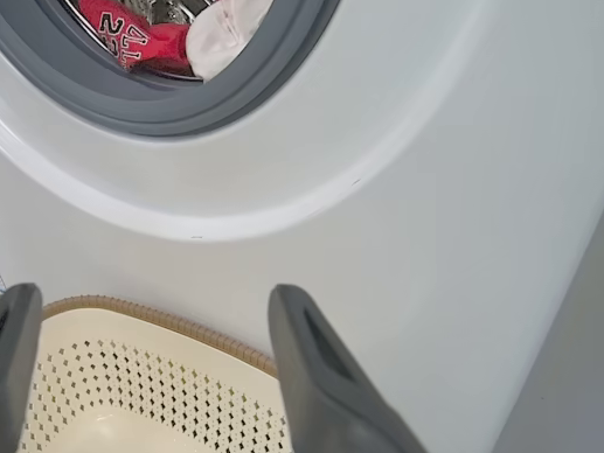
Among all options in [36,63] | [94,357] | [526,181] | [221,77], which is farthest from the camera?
[94,357]

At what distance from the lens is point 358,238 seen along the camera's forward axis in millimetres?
344

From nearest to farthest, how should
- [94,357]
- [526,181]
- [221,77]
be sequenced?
[526,181] → [221,77] → [94,357]

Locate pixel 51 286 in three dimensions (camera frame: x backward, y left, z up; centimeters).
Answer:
(-54.1, 24.9, -6.4)

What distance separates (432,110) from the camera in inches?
11.13

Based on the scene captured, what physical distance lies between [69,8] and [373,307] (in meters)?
0.331

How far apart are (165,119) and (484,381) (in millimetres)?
247

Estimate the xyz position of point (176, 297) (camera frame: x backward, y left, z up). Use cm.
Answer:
(-45.5, 9.9, -5.9)

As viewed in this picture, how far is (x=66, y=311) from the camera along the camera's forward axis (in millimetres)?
465

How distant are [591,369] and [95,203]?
485 mm

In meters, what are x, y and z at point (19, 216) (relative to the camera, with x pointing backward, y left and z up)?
(-0.493, 0.262, 0.008)

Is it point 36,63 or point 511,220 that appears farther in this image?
point 36,63

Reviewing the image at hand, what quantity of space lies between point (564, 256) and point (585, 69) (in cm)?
8.9

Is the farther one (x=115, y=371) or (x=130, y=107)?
(x=115, y=371)

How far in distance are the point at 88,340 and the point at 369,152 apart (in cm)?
31.5

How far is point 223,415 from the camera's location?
479 millimetres

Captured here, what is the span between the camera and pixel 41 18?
15.98 inches

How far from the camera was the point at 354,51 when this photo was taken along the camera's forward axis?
29.7 centimetres

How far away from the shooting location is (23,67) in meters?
0.395

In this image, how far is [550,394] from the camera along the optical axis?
1.954 ft

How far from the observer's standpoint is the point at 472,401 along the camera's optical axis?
0.382 m

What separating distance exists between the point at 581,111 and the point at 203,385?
335 mm

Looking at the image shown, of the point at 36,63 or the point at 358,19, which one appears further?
the point at 36,63
